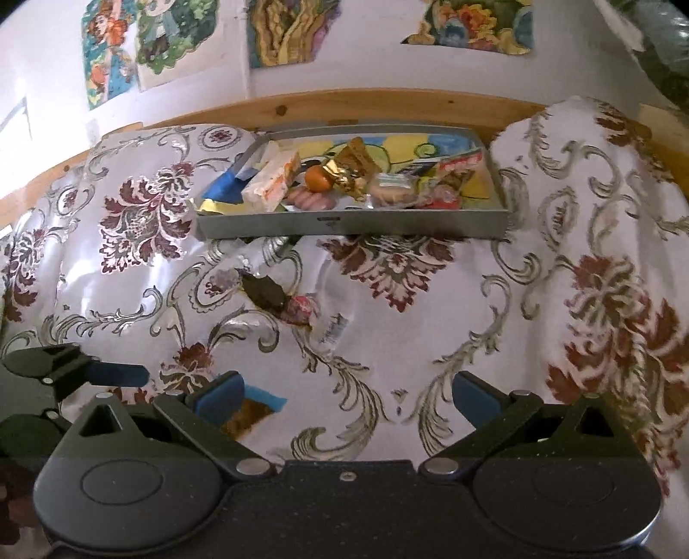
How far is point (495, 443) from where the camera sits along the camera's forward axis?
0.203ft

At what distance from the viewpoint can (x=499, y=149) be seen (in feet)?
1.20

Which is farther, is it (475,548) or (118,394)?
(118,394)

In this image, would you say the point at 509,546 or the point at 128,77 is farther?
the point at 128,77

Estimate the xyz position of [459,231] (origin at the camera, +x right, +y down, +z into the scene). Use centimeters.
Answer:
(11.2, -6.6, 30.6)

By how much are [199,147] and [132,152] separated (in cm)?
12.2

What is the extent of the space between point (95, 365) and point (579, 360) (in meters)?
0.35

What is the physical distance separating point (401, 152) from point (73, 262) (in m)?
0.49

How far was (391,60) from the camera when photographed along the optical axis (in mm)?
452

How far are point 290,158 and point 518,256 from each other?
0.30 metres

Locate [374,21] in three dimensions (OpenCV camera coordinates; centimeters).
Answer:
(4.6, -48.2, 40.9)

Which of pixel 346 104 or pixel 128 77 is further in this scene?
pixel 128 77

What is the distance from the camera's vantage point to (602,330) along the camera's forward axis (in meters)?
0.18

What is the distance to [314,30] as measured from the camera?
0.43 metres

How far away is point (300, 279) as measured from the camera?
1.006 ft

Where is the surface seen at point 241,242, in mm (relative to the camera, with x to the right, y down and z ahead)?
(-129, -65, 372)

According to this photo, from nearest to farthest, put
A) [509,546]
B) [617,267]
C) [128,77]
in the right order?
[509,546] < [617,267] < [128,77]

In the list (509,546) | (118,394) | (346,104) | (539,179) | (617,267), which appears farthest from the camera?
(346,104)

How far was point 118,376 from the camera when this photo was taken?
0.20m

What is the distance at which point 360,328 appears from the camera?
0.28 meters

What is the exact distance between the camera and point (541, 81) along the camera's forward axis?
0.40 meters

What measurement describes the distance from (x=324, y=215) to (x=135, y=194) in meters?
0.30

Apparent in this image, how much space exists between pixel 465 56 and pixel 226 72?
459 millimetres
